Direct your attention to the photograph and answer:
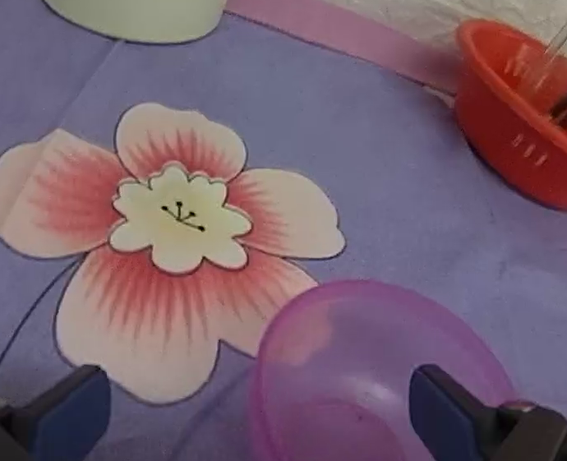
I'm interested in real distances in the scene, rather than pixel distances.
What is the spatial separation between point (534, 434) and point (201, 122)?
0.262m

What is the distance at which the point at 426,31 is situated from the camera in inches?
19.69

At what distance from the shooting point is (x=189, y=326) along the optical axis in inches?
9.08

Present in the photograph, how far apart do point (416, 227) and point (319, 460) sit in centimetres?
15.7

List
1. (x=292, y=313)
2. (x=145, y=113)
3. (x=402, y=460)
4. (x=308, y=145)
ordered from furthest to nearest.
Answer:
(x=308, y=145) → (x=145, y=113) → (x=402, y=460) → (x=292, y=313)

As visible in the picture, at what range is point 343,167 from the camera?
34.2cm

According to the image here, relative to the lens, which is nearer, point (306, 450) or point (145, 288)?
point (306, 450)

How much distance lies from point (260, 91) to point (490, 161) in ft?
0.543

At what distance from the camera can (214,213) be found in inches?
10.92

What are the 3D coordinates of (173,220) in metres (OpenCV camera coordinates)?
(-0.048, -0.004, 0.266)

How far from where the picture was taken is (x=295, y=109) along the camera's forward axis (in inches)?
14.41

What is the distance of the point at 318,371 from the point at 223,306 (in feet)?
0.149

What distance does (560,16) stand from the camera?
1.585 ft

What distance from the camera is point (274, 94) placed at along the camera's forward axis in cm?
36.8

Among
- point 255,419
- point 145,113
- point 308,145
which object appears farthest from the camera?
point 308,145

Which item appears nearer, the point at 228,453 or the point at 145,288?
the point at 228,453

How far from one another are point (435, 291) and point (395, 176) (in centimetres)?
8.5

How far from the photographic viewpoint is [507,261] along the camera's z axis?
33.9 centimetres

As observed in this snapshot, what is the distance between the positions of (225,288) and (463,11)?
0.364 m

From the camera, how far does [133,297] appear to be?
0.756ft

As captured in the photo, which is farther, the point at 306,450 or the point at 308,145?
the point at 308,145

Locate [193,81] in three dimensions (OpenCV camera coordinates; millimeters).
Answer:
(-52, -86, 346)

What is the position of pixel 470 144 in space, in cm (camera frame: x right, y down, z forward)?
(13.3, -6.1, 42.1)
